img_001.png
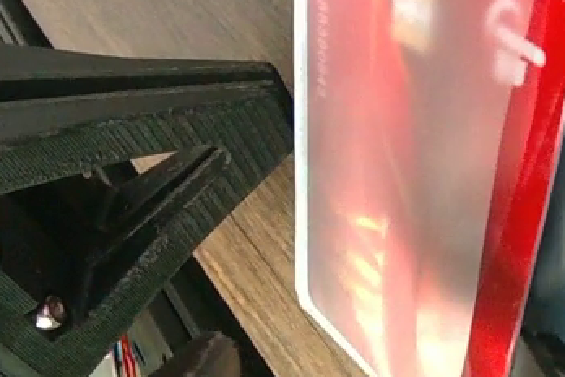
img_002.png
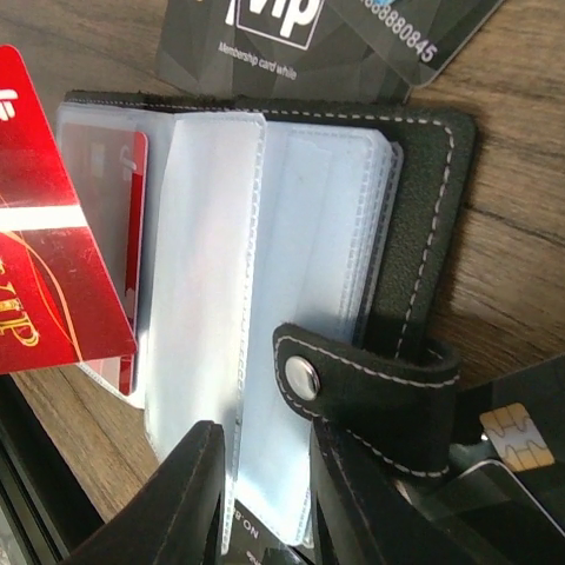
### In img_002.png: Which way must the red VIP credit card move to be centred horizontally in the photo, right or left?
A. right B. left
A

